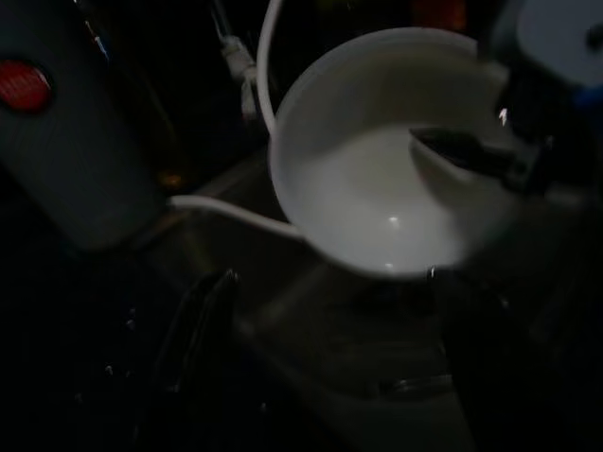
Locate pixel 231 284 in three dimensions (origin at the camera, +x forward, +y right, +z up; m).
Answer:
(0.099, -0.018, -0.015)

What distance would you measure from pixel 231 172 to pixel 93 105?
0.600ft

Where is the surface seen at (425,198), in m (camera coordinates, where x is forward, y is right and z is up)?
(0.262, 0.085, 0.019)

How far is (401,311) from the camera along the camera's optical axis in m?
0.505

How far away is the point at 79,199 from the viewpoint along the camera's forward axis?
360 mm

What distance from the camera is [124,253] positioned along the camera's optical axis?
1.246ft

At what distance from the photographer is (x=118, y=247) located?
39.6 cm

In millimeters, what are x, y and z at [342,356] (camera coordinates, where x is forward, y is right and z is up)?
(476, 51, -162)

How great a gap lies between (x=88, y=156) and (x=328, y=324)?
0.347 m

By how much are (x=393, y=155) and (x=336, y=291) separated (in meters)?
0.333

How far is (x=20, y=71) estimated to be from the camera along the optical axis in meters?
0.301

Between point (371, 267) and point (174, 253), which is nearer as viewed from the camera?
point (371, 267)

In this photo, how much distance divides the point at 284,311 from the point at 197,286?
0.459 metres

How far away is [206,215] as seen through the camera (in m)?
0.458

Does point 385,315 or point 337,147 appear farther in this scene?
point 385,315

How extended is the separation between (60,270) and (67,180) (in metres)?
0.098

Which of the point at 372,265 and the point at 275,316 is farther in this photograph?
the point at 275,316

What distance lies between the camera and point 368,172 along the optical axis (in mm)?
265

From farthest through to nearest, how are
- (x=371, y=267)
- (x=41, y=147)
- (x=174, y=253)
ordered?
(x=174, y=253), (x=41, y=147), (x=371, y=267)

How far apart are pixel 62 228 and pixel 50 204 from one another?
2.8cm

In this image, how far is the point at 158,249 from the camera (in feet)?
1.368

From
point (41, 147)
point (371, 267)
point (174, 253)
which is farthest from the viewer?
point (174, 253)

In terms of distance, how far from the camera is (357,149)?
262mm
